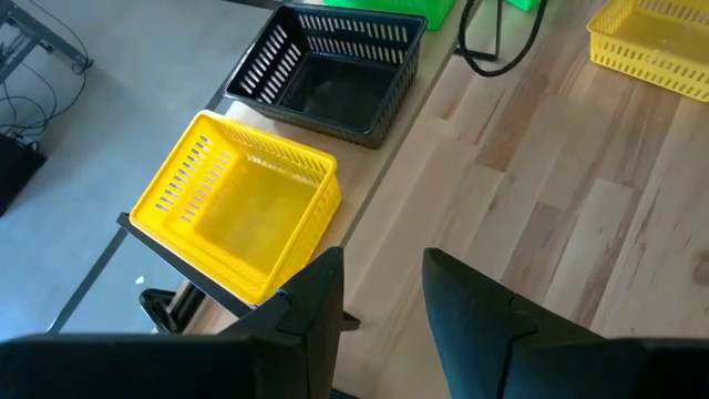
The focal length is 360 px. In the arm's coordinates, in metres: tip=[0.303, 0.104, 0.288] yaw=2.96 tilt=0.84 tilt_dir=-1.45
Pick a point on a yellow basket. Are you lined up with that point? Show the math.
Yellow basket: pixel (237, 204)
Going straight down, the gripper lands at: (458, 340)
Error right in the image ≈ -0.183 m
Error up in the image ≈ 0.116 m
Image right, in the arm's axes = (cos(yaw), sin(yaw)) = (cos(2.96), sin(2.96)) = (-0.984, 0.181)
Image up, in the arm's axes = (-sin(yaw), cos(yaw)) = (-0.181, -0.984)
Move = error right · image right + error up · image up = -0.183 · (-0.984, 0.181) + 0.116 · (-0.181, -0.984) = (0.159, -0.147) m
New position = tip + move = (0.303, 0.104) + (0.159, -0.147) = (0.462, -0.043) m
Distance to move = √(0.159² + (-0.147)²) = 0.217 m
Lined up (within 0.02 m)? 0.217 ≥ 0.02, so no
